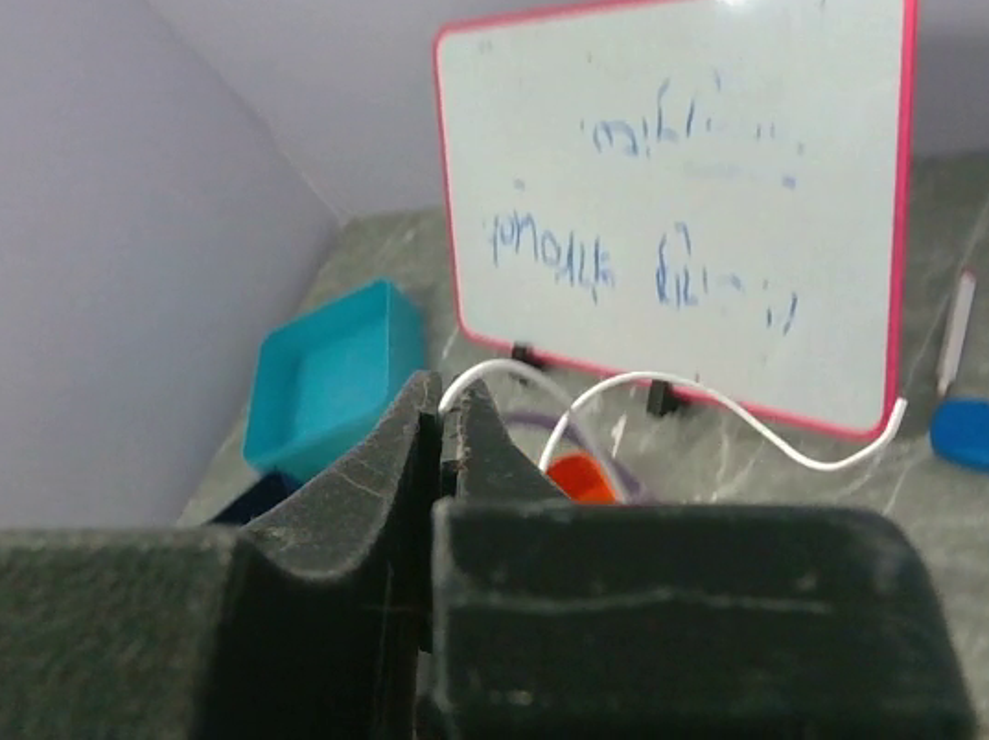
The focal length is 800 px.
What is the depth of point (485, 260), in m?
0.752
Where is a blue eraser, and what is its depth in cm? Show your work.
Pixel: (975, 427)
Edges: (970, 469), (987, 401)
Size in pixels = √((987 − 970)² + (469 − 401)²) = 70 px
Real size ≈ 4.6 cm
Distance = focal length × real size / size in pixels = 800 × 4.6 / 70 = 52.6 cm
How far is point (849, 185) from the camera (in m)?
0.492
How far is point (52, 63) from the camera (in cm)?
81.9
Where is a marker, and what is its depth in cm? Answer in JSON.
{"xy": [969, 280], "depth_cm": 58.3}
